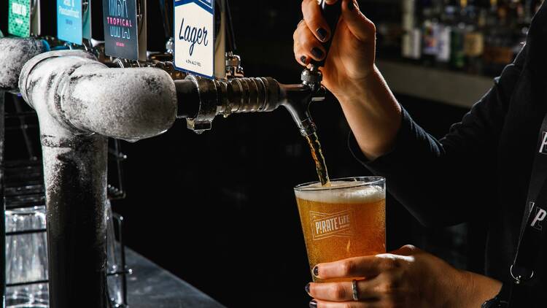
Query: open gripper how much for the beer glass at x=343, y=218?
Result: It's about 90 mm across.
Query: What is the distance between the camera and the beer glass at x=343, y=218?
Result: It's roughly 1074 mm from the lens.
